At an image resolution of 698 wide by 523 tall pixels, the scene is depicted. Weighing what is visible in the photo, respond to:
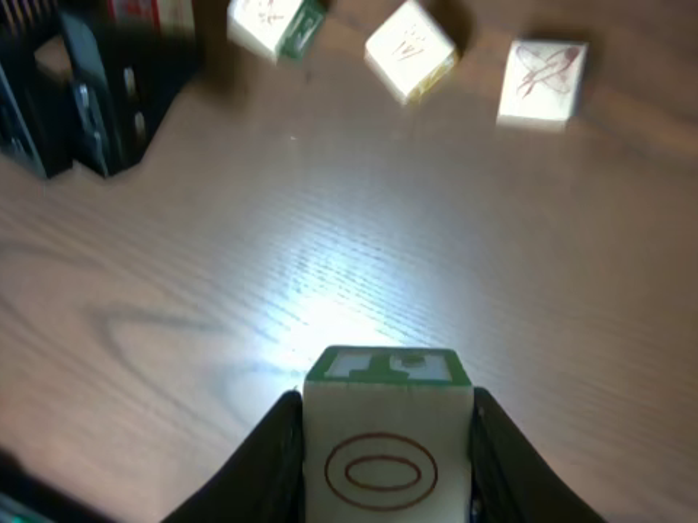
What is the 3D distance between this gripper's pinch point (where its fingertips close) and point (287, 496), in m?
0.025

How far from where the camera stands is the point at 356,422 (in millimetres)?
82

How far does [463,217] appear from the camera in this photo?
9.83 inches

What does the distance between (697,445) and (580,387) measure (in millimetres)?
66

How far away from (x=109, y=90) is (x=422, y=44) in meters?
0.134

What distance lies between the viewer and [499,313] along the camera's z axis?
0.836 ft

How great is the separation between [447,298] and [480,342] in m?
0.031

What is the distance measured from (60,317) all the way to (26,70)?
0.219 m

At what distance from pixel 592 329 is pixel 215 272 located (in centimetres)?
22.4

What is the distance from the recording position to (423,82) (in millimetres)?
219

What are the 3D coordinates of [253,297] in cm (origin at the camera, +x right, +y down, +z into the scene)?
(-5.9, 2.2, 30.0)

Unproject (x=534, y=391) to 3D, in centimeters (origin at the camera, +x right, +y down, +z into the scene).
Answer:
(10.4, 7.3, 25.8)

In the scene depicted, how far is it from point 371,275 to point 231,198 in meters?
0.097

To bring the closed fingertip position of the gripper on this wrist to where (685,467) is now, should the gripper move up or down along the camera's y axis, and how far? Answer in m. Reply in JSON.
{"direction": "down", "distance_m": 0.077}

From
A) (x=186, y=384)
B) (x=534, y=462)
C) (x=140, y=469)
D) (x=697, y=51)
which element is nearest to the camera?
(x=534, y=462)

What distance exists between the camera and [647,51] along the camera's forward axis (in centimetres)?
20.8

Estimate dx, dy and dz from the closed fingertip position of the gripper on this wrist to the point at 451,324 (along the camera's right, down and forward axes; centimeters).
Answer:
(5.2, 0.1, 17.0)

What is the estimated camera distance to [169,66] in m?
0.227

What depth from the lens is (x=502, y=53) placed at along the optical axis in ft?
0.744

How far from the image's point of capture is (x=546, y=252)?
0.241 metres

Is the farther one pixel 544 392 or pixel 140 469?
pixel 140 469

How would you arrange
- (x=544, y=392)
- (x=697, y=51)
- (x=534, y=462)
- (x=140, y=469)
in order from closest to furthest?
(x=534, y=462), (x=697, y=51), (x=544, y=392), (x=140, y=469)

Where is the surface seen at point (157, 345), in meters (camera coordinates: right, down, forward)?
(-0.130, 0.057, 0.331)

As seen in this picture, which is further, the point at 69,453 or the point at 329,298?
the point at 69,453

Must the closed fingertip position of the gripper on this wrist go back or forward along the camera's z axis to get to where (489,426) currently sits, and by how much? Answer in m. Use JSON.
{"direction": "back", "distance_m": 0.019}

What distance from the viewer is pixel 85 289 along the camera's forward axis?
341 millimetres

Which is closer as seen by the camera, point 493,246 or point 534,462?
point 534,462
